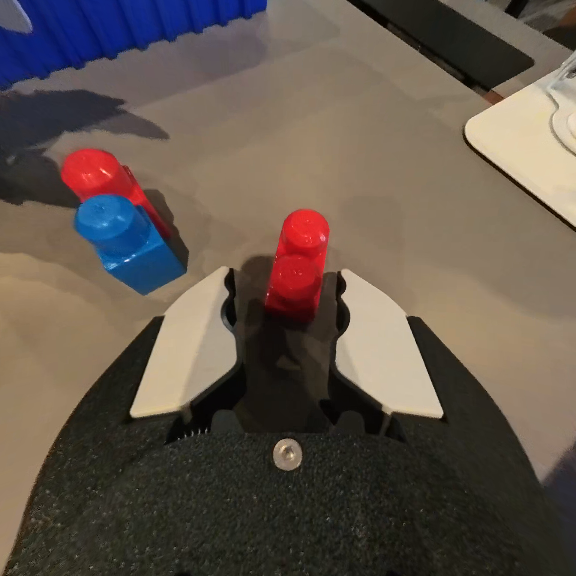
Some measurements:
closest between pixel (228, 20) and pixel (380, 421) = pixel (380, 421)
pixel (339, 121) distance to camera (millimetres) = 228
depth to pixel (90, 239) (millimetres) = 110
pixel (263, 385) range from camera (millimetres) = 141
Euclidean distance pixel (180, 147) to pixel (90, 239) (millimetres) = 135
pixel (263, 385) / pixel (339, 121) distance (millimetres) = 238
real distance pixel (176, 80) to pixel (380, 421) (millimetres) = 320
pixel (180, 147) camera distance (millimetres) = 204
